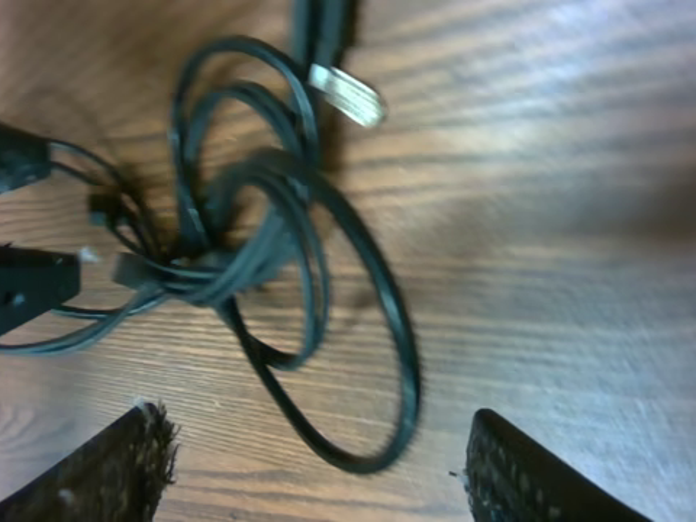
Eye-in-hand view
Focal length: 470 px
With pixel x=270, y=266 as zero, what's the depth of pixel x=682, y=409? around -3.8 cm
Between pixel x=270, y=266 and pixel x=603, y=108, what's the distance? around 10.9 cm
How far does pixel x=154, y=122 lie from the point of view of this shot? around 19.0 cm
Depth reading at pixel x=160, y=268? around 19.1 cm
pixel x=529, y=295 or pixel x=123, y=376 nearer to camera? pixel x=529, y=295
